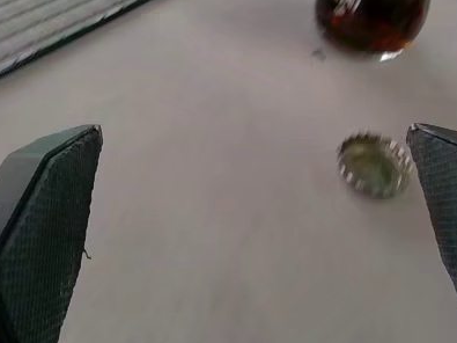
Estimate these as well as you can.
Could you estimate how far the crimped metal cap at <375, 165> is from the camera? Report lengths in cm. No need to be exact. 17 cm
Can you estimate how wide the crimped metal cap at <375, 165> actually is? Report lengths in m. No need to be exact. 0.03 m
